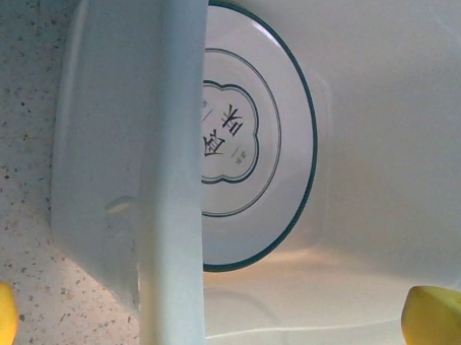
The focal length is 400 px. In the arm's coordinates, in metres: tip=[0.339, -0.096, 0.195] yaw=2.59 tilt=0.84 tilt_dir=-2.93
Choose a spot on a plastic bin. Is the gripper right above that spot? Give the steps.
Plastic bin: pixel (399, 15)
Spot straight below the gripper: (192, 301)
Offset right in the image ~ 0.232 m
Offset up in the image ~ 0.156 m
Image right, in the arm's axes = (cos(yaw), sin(yaw)) = (cos(2.59), sin(2.59)) = (-0.852, 0.524)
Image up, in the arm's axes = (-sin(yaw), cos(yaw)) = (-0.524, -0.852)
Move = offset right * image right + offset up * image up = 0.232 * (-0.852, 0.524) + 0.156 * (-0.524, -0.852) = (-0.279, -0.011) m
Target = tip + move = (0.339, -0.096) + (-0.279, -0.011) = (0.060, -0.107) m
Distance to move = sqrt((-0.279)**2 + (-0.011)**2) = 0.279 m
Lined up (within 0.02 m)? 0.279 >= 0.02, so no
